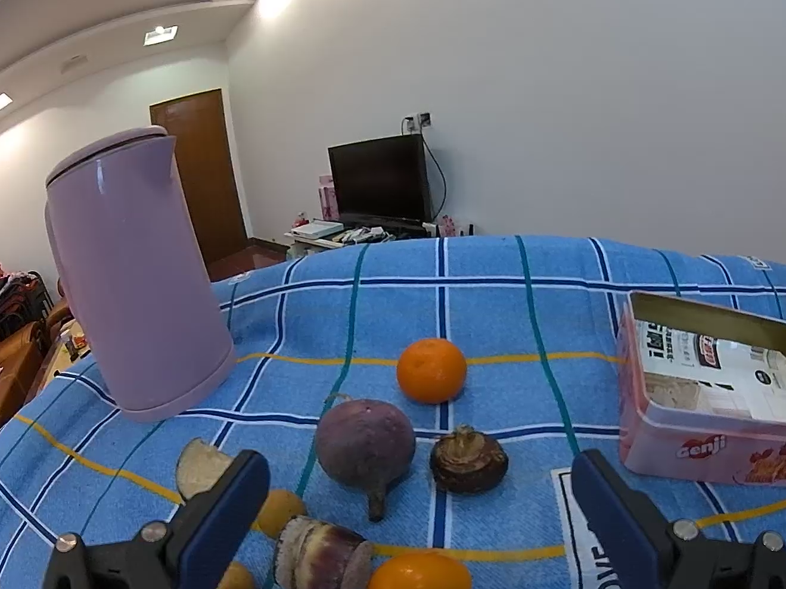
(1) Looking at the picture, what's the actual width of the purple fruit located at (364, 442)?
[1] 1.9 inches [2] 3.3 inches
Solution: [1] 1.9 inches
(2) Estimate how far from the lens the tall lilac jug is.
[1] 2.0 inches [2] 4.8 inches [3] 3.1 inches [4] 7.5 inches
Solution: [4] 7.5 inches
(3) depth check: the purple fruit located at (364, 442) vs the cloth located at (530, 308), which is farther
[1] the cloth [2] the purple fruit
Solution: [1] the cloth
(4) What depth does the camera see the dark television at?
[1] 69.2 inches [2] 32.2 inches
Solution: [1] 69.2 inches
